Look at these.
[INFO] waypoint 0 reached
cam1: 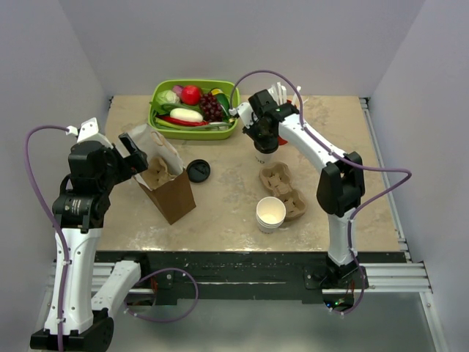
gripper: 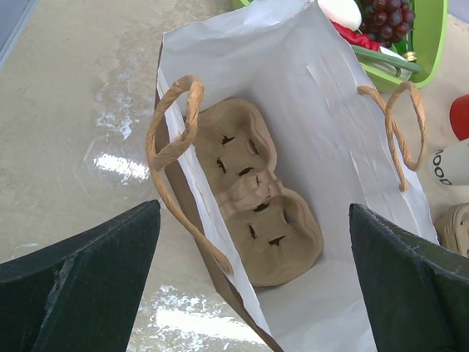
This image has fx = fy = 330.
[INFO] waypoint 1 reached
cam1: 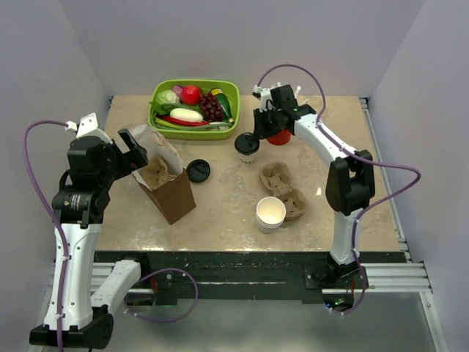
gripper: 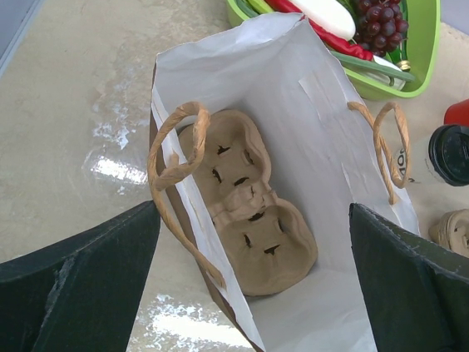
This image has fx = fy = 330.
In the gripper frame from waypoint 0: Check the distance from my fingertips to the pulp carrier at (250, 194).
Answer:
I'd put it at 0.190 m.
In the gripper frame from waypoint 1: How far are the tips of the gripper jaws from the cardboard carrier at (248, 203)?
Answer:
roughly 0.192 m
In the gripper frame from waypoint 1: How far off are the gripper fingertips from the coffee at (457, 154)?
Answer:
It's 0.393 m.
